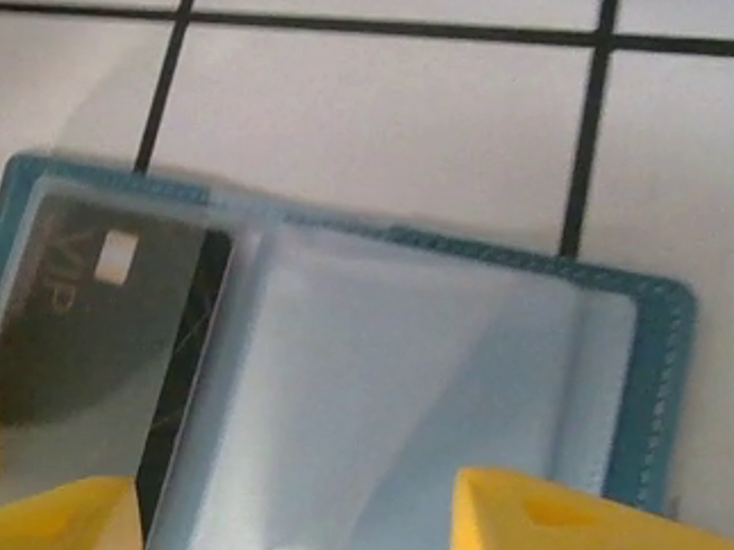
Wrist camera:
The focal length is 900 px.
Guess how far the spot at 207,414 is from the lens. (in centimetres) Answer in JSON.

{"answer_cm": 18.3}

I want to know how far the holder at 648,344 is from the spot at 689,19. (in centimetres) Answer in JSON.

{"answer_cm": 6.6}

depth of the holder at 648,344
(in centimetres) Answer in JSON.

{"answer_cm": 16.7}

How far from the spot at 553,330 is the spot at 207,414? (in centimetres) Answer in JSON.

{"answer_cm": 7.0}

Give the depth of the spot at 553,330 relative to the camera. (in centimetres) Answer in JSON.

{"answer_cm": 16.9}

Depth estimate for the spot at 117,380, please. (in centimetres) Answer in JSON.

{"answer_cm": 19.1}

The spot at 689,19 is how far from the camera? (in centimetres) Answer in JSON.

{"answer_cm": 18.1}

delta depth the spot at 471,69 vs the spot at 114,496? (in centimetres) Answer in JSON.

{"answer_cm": 10.6}

